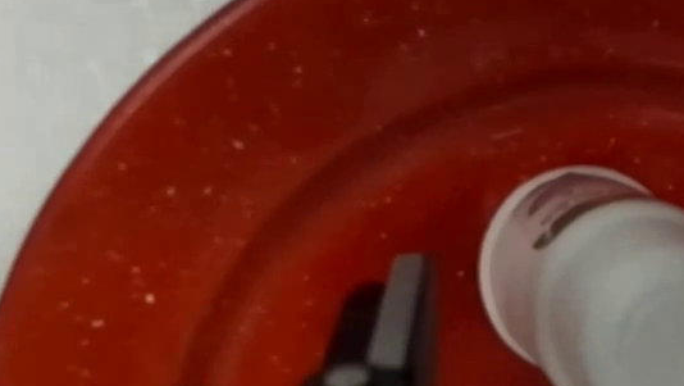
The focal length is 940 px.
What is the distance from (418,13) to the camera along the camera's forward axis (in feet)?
0.601

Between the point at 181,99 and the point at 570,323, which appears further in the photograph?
the point at 181,99

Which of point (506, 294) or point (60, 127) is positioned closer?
point (506, 294)

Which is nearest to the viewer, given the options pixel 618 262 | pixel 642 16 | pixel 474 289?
pixel 618 262

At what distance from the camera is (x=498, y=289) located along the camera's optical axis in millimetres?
190

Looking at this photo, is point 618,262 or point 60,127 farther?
point 60,127

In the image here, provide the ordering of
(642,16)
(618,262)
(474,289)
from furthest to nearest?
(474,289), (642,16), (618,262)

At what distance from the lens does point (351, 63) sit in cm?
18.7

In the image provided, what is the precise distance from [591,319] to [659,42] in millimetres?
69

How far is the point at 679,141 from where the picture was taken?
0.194 meters

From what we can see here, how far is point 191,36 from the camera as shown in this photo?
0.611ft

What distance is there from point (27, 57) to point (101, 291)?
0.053 metres

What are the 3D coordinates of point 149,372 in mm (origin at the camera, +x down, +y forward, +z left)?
(37, 202, 38)

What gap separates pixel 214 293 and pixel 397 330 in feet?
0.259

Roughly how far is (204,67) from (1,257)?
0.067 m

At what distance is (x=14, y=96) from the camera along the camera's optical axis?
0.212 metres

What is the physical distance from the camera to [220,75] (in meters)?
0.187

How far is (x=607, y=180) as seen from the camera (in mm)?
189

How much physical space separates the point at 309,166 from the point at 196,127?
2.3 cm

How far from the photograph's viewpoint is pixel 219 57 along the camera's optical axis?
18.6 cm

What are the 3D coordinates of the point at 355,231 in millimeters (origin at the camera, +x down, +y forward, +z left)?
(8, 203, -3)

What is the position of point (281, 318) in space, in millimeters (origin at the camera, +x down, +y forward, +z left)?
(27, 208, 12)

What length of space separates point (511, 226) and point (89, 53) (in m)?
0.096
